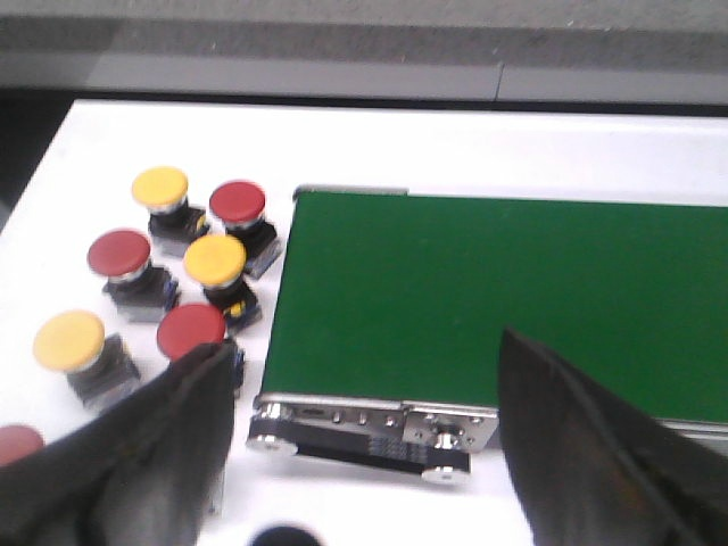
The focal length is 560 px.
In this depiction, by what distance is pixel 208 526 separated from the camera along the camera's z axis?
32.6cm

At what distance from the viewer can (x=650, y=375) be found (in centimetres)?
30.5

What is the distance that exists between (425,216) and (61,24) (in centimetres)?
36.8

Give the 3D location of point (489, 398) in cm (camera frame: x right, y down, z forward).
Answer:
(6.7, 8.1, 29.9)

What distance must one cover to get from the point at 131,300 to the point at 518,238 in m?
0.26

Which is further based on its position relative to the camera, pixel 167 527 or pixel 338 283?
pixel 338 283

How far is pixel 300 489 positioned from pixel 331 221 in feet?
0.55

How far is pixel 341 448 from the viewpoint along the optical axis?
0.29 m

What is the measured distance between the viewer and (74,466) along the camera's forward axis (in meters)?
0.07

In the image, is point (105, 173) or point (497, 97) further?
point (497, 97)

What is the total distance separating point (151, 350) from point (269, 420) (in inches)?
5.58

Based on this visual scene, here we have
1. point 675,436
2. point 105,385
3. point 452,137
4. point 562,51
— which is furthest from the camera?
point 452,137

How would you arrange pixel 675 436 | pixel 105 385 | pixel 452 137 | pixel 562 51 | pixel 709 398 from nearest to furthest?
pixel 675 436 < pixel 709 398 < pixel 105 385 < pixel 562 51 < pixel 452 137

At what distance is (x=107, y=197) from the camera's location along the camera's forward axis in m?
0.48

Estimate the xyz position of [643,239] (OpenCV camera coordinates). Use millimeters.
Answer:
(177, -5, 357)

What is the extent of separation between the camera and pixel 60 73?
0.54m

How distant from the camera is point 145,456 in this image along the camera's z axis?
0.07 meters

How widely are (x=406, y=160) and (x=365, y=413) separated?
26.4cm

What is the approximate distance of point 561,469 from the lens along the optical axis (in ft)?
0.30

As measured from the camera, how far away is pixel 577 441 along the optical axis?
0.09 meters

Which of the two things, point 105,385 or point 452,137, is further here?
point 452,137

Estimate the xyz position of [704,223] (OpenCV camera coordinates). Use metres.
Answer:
(0.219, -0.016, 0.363)

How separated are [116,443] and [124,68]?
53.2cm
